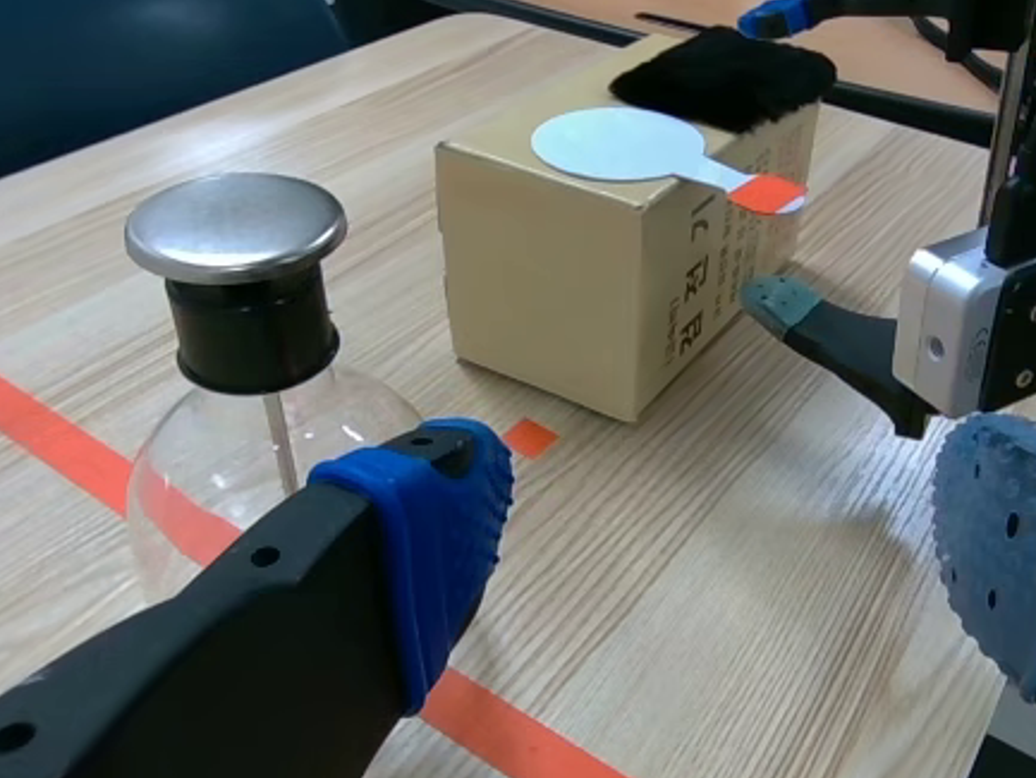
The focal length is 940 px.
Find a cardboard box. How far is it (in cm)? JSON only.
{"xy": [584, 288], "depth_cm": 37.2}
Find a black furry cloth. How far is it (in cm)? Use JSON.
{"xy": [728, 80], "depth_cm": 41.4}
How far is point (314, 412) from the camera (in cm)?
24.9
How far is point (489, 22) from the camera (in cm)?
78.5
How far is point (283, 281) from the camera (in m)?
0.223
